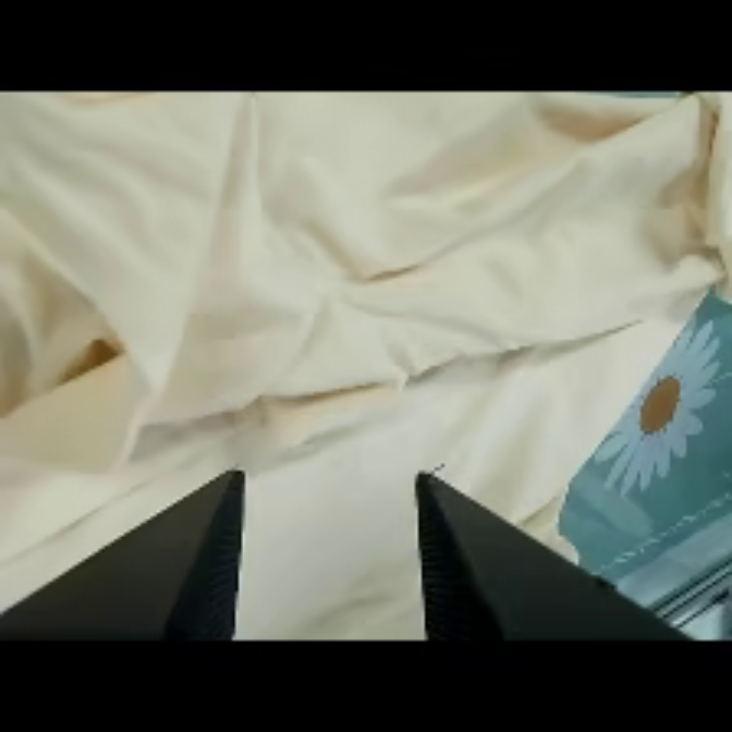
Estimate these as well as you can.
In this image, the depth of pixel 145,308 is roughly eleven inches.
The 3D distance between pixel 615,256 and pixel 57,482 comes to twelve inches.
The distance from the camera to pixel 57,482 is eleven inches.
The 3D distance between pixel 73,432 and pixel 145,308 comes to two inches.
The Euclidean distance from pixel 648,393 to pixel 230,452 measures eleven inches.
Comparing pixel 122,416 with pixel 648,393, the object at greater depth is pixel 648,393.
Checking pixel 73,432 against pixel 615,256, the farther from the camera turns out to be pixel 615,256.
